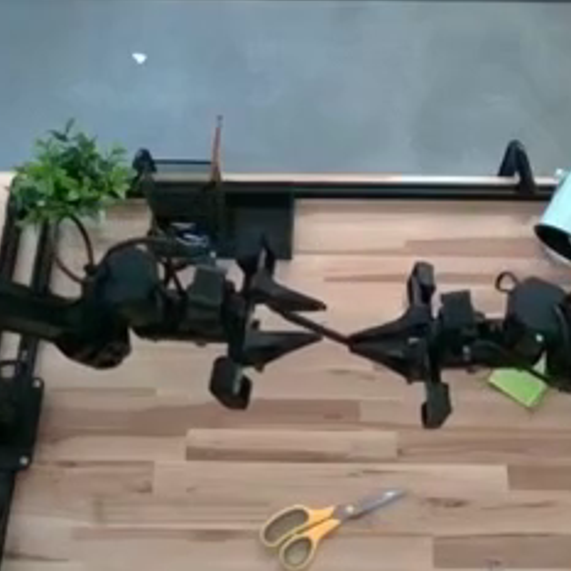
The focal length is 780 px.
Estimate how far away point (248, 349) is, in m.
0.792
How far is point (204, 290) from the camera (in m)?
0.762
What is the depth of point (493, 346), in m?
0.845
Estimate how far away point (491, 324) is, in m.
0.854
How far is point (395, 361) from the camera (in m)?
0.860
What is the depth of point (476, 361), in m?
0.850
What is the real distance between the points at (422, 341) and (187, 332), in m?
0.255
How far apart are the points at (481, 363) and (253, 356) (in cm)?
25.0
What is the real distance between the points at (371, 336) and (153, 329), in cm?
23.5
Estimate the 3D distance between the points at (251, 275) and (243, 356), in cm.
10.1
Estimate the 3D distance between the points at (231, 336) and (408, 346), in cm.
18.8
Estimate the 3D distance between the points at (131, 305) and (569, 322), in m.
0.437
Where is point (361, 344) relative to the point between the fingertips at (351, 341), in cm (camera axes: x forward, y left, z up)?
-0.7, -1.0, -0.2
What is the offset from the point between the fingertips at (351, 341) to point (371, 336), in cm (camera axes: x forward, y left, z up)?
-0.3, -2.1, 0.5
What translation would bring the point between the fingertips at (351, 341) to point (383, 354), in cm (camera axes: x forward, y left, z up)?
-0.6, -3.4, -1.3
